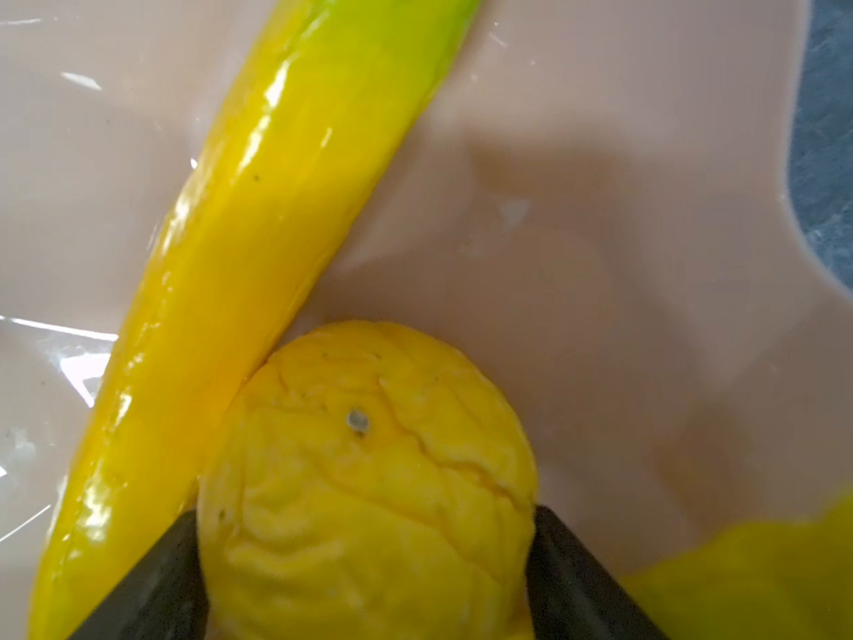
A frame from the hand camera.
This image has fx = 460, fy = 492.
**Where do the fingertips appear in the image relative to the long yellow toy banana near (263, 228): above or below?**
below

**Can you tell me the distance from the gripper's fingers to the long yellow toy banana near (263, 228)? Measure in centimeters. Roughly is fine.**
around 6 centimetres

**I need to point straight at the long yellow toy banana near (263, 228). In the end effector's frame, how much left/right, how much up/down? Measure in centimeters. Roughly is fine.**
left by 2 centimetres and up by 6 centimetres

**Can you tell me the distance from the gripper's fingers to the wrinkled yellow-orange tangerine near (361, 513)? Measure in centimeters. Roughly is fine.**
around 3 centimetres

